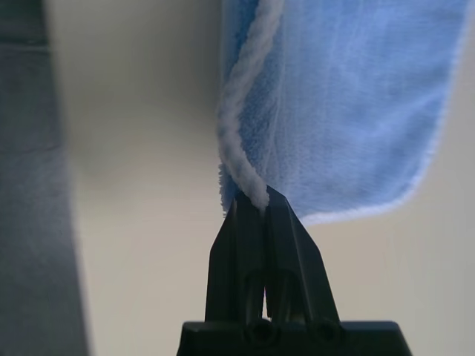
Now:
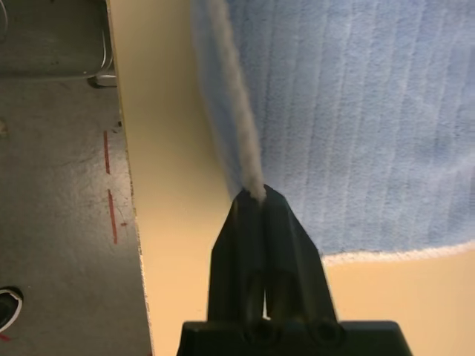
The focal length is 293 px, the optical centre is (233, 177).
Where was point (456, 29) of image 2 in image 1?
[375, 14]
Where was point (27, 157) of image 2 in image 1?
out of view
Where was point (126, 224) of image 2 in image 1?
hidden
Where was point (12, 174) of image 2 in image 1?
out of view
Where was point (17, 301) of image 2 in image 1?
out of view
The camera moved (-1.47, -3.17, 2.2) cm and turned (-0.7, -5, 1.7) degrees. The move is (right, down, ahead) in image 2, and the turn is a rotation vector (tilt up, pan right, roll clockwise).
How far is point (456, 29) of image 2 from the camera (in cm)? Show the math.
In image 1: (375, 14)
Lens distortion: small
Corrected for the turn = (375, 14) rotated by (0.7, 5, -1.7) degrees = (404, -3)
Shift in x = 404 - 456 = -52 px
Pixels from centre = 404 - 233 = 171 px
Depth = (focal length * move right - pixels from centre * move ahead) / shift = (293 * (-1.47) - 171 * 2.2) / (-52) = (-430.71 - 376.2) / (-52) = -806.91 / (-52) = 15.5 cm
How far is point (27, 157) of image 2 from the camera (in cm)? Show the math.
In image 1: out of view, so can't triangulate
Depth: about 85.2 cm
